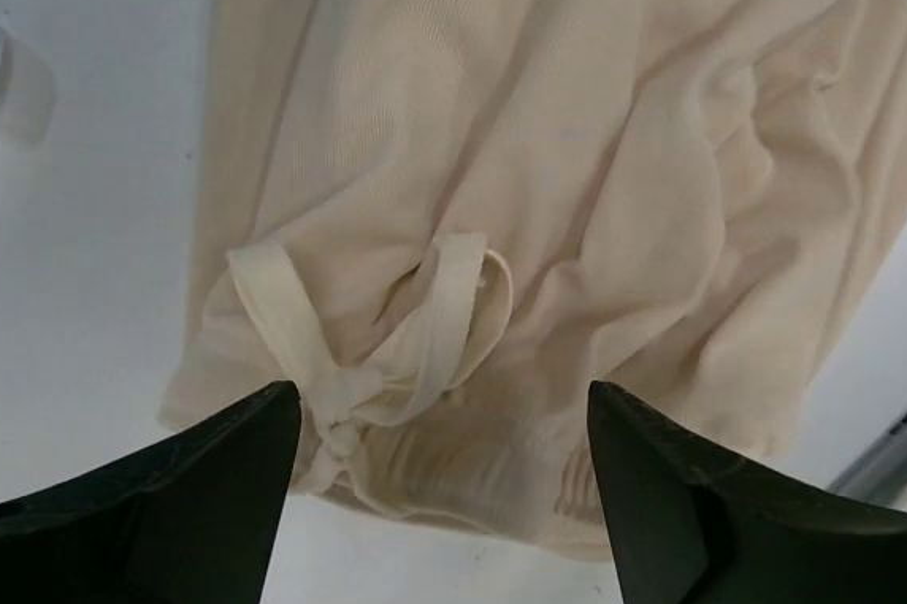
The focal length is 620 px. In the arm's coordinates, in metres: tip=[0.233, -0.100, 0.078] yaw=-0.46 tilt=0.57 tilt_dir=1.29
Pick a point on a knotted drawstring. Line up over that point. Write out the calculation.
Knotted drawstring: pixel (428, 336)
Going straight down, the gripper lands at: (451, 359)
Offset right in the image ≈ -0.006 m
Offset up in the image ≈ 0.007 m
Image right, in the arm's axes = (cos(yaw), sin(yaw)) = (cos(-0.46), sin(-0.46)) = (0.896, -0.444)
Image up, in the arm's axes = (-sin(yaw), cos(yaw)) = (0.444, 0.896)
Move = offset right × image right + offset up × image up = -0.006 × (0.896, -0.444) + 0.007 × (0.444, 0.896) = (-0.002, 0.009) m
Target = tip + move = (0.233, -0.100) + (-0.002, 0.009) = (0.231, -0.091) m
Length of the move = √((-0.002)² + 0.009²) = 0.009 m
Already lined up (within 0.02 m)? 0.009 < 0.02, so yes
